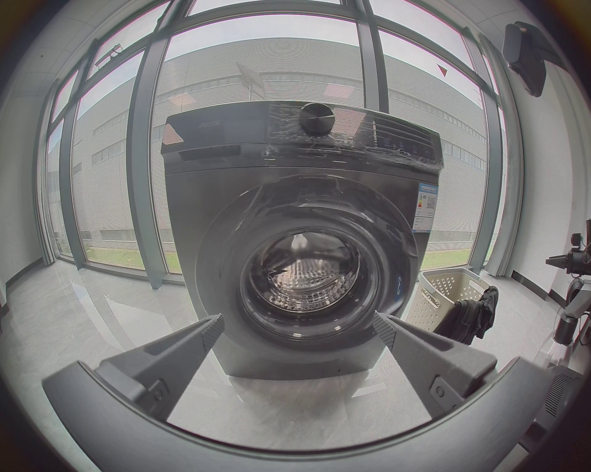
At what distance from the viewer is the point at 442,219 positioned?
3.295 ft

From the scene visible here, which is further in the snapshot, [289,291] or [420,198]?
[289,291]

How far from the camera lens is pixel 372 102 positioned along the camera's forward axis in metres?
0.664

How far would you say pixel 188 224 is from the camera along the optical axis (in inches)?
10.86

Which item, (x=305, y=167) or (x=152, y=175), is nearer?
(x=305, y=167)

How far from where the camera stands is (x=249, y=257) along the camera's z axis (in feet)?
0.946

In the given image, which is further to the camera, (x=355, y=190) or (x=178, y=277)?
(x=178, y=277)

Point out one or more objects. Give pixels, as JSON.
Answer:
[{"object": "drum", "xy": [301, 277]}]

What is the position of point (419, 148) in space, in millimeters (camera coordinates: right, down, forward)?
(245, -171, 240)

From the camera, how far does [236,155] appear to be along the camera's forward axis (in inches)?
9.45

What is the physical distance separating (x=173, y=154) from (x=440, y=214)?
157.8cm

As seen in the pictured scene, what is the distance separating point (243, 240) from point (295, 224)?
0.092 m

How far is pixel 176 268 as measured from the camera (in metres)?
1.029

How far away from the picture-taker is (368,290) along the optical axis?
34.3cm

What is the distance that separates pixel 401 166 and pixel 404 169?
10 mm

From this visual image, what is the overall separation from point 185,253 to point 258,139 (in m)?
0.266

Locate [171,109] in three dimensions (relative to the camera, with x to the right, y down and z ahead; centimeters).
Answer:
(-78.5, -80.7, 68.3)

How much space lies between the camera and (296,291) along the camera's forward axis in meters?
0.413
